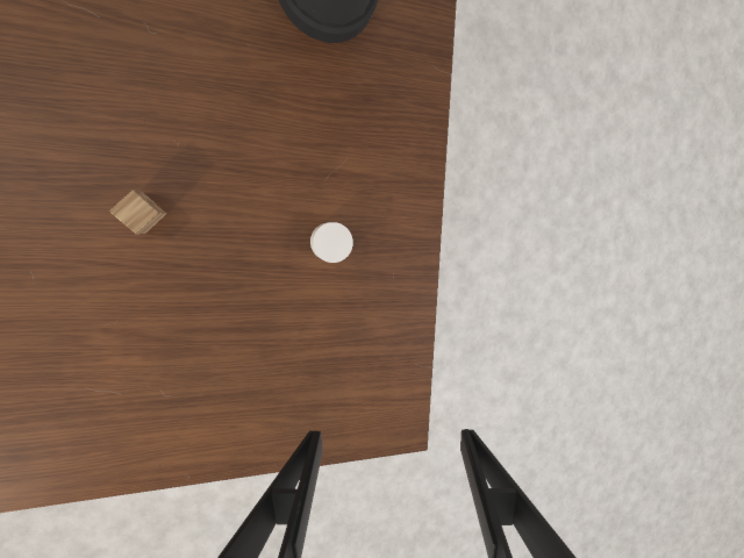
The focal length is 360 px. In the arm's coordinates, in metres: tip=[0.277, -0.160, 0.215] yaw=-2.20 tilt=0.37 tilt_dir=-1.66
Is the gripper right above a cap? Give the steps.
Cap: at (331, 242)
Going straight down, the gripper lands at: (313, 304)
Error right in the picture ≈ 0.018 m
Error up in the picture ≈ 0.062 m
Picture right, in the arm's axes = (cos(yaw), sin(yaw)) = (cos(-2.20), sin(-2.20)) = (-0.589, -0.808)
Picture up, in the arm's axes = (-sin(yaw), cos(yaw)) = (0.808, -0.589)
Move = error right * picture right + error up * picture up = 0.018 * (-0.589, -0.808) + 0.062 * (0.808, -0.589) = (0.039, -0.051) m
New position = tip + move = (0.277, -0.160) + (0.039, -0.051) = (0.316, -0.211) m
Distance to move = sqrt(0.039^2 + (-0.051)^2) = 0.064 m
Lined up (within 0.02 m)? 0.064 >= 0.02, so no
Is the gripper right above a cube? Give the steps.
Cube: at (137, 212)
Going straight down, the gripper lands at: (313, 304)
Error right in the picture ≈ -0.135 m
Error up in the picture ≈ 0.094 m
Picture right, in the arm's axes = (cos(yaw), sin(yaw)) = (cos(-2.20), sin(-2.20)) = (-0.589, -0.808)
Picture up, in the arm's axes = (-sin(yaw), cos(yaw)) = (0.808, -0.589)
Move = error right * picture right + error up * picture up = -0.135 * (-0.589, -0.808) + 0.094 * (0.808, -0.589) = (0.155, 0.054) m
New position = tip + move = (0.277, -0.160) + (0.155, 0.054) = (0.432, -0.106) m
Distance to move = sqrt(0.155^2 + 0.054^2) = 0.164 m
Lined up (within 0.02 m)? 0.164 >= 0.02, so no
